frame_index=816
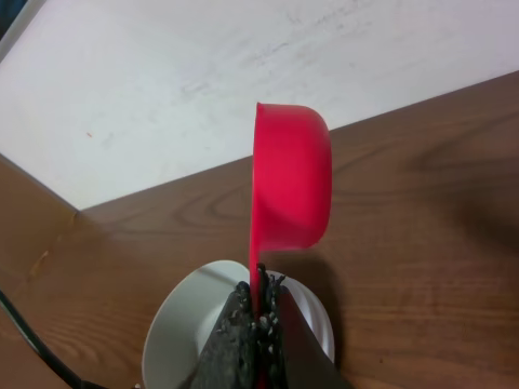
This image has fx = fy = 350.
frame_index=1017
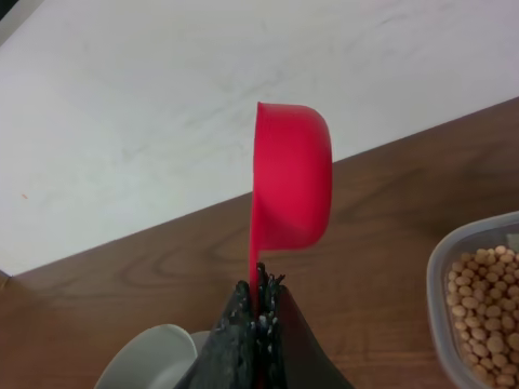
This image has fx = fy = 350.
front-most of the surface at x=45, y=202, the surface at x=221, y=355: surface at x=221, y=355
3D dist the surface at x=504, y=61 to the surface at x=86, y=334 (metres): 0.645
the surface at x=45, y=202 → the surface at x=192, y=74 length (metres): 0.430
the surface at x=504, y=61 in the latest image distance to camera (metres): 0.366
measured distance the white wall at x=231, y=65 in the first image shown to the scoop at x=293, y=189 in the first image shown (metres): 0.403
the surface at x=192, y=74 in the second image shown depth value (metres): 0.429
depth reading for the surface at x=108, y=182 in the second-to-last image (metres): 0.803
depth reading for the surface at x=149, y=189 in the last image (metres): 0.578
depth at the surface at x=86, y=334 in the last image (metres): 0.523
